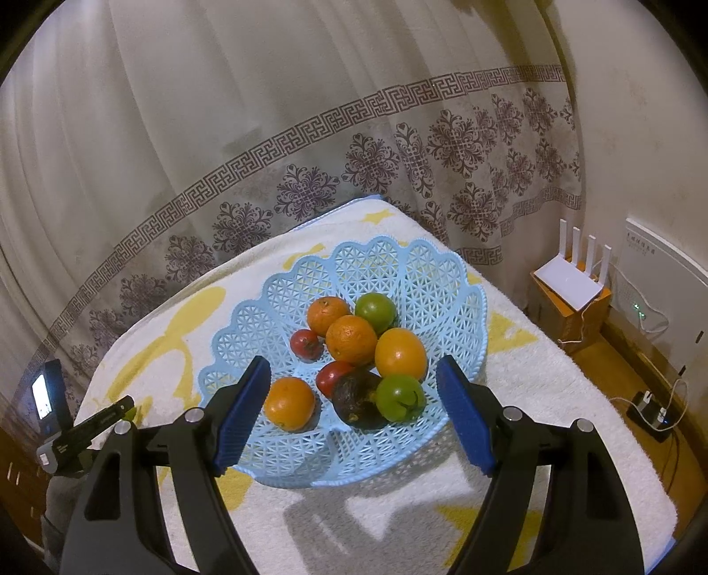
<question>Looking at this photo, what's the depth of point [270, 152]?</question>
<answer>47.3 centimeters</answer>
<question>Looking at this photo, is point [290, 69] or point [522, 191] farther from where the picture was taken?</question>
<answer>point [522, 191]</answer>
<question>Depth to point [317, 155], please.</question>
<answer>49.4 centimeters</answer>
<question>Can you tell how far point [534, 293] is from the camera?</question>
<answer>78.7 centimeters</answer>
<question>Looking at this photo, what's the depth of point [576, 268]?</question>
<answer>67.5 centimeters</answer>
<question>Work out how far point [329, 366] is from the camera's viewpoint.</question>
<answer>18.7 centimeters</answer>
